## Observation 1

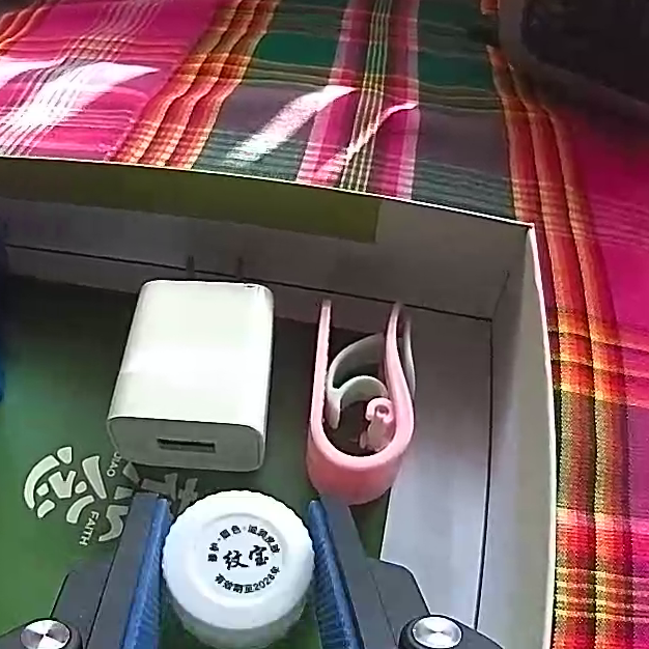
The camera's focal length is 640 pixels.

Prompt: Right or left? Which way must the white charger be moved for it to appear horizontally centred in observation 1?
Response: right

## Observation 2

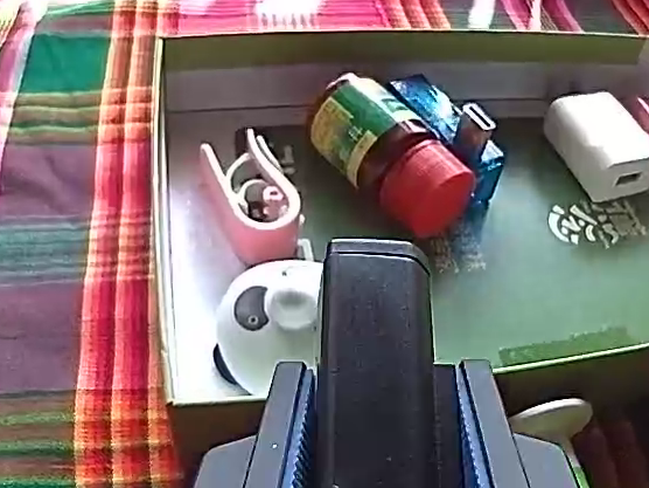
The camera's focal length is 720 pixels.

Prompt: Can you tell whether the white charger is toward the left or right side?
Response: right

